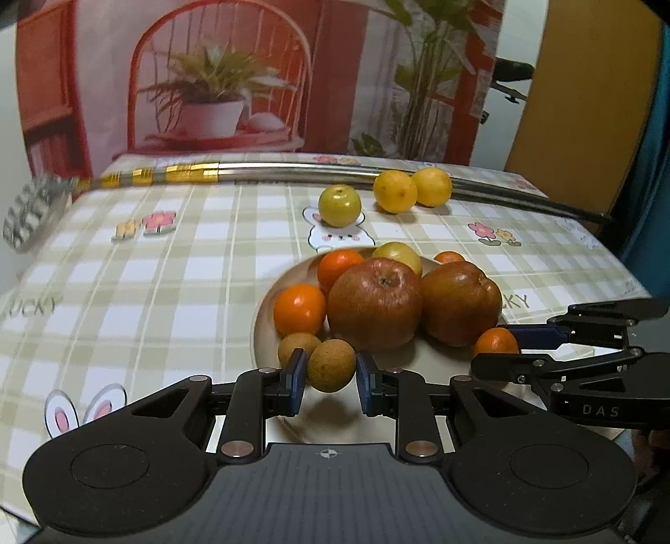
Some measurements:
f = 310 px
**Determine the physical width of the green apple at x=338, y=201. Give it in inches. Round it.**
2

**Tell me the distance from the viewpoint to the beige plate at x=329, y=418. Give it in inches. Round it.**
7

